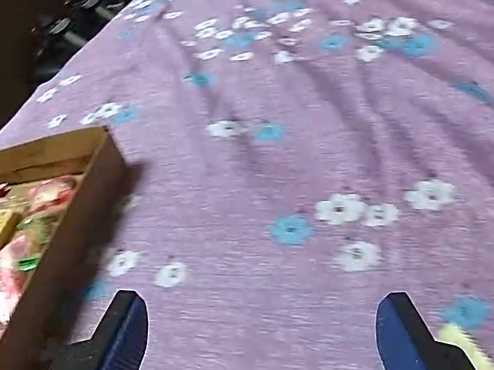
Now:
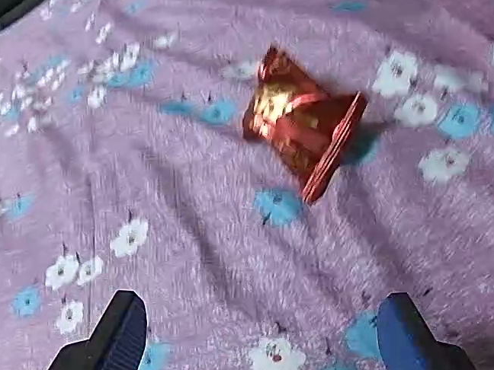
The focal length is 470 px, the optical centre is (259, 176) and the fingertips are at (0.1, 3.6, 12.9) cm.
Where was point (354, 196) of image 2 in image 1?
out of view
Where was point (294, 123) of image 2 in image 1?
out of view
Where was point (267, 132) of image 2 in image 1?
out of view
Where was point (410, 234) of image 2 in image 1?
out of view
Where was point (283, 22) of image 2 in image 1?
out of view
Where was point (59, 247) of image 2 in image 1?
[335, 184]
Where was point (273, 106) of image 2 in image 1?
out of view
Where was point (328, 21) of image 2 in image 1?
out of view
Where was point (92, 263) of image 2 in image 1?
[383, 208]
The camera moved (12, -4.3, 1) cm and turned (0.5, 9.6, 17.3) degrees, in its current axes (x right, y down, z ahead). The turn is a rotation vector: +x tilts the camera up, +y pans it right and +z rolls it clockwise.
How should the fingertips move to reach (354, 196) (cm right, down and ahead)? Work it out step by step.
Same point in image 1: out of view, so can't triangulate
Depth by eye ≈ 19.6 cm
Right of the camera = (x − centre x) × depth / focal length = (354 − 259) × 19.6 / 470 = 4.0 cm
Down from the camera = (y − centre y) × depth / focal length = (196 − 176) × 19.6 / 470 = 0.8 cm
From the fingertips = (right, down, depth) − fingertips = (4.0, 0.8, 19.6) − (0.1, 3.6, 12.9) = (3.9, -2.8, 6.7) cm
If I closed now, would that point be between the fingertips? no
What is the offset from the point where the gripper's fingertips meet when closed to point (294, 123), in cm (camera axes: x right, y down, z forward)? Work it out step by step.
Same point in image 1: out of view, so can't triangulate
Depth by eye ≈ 20.8 cm
Right of the camera = (x − centre x) × depth / focal length = (294 − 259) × 20.8 / 470 = 1.5 cm
Down from the camera = (y − centre y) × depth / focal length = (123 − 176) × 20.8 / 470 = -2.3 cm
From the fingertips = (right, down, depth) − fingertips = (1.5, -2.3, 20.8) − (0.1, 3.6, 12.9) = (1.4, -5.9, 7.9) cm
If I closed now, would that point be between the fingertips? no
